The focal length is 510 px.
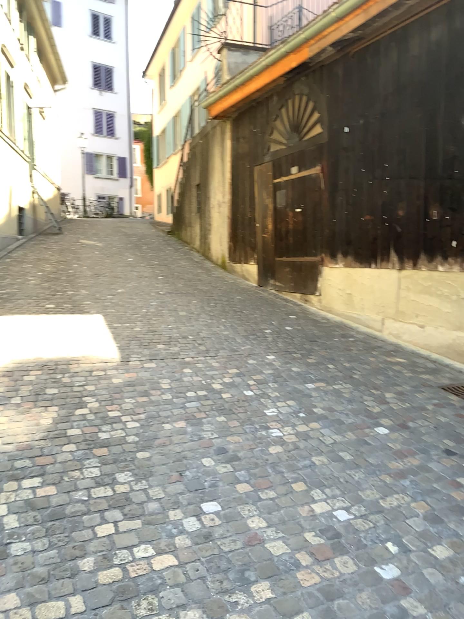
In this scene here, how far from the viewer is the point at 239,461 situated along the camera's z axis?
10.2 feet

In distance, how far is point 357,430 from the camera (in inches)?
143

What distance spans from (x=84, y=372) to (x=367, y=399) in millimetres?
2373

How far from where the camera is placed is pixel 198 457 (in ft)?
10.3

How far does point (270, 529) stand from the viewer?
2.48 metres

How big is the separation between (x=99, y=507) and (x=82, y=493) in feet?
0.54

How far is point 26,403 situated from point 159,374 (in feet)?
3.76

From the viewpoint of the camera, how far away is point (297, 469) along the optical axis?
306 cm

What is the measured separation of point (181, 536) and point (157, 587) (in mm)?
331

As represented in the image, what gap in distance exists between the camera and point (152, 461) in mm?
3035

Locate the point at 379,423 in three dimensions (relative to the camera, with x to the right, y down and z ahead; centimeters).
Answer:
(107, 84, 376)

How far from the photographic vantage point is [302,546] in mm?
2379

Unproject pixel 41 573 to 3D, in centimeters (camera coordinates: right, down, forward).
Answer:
(-79, 110, 213)

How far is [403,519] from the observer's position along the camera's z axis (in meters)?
2.63

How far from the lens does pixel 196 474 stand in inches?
116

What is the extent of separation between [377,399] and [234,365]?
1.34 meters

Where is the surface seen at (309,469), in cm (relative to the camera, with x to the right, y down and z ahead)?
(46, 96, 307)
